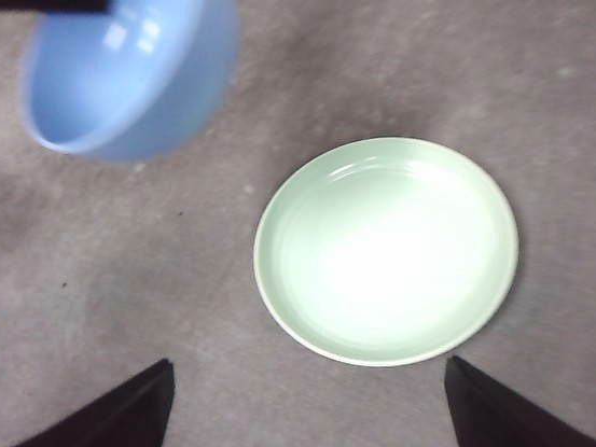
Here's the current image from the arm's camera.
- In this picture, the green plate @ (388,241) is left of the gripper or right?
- right
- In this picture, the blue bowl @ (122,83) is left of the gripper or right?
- left
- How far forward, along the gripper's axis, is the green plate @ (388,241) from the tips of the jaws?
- 10.8 inches
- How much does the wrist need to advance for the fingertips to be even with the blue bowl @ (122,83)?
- 9.1 inches
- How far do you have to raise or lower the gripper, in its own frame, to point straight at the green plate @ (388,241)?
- down by 2.4 inches
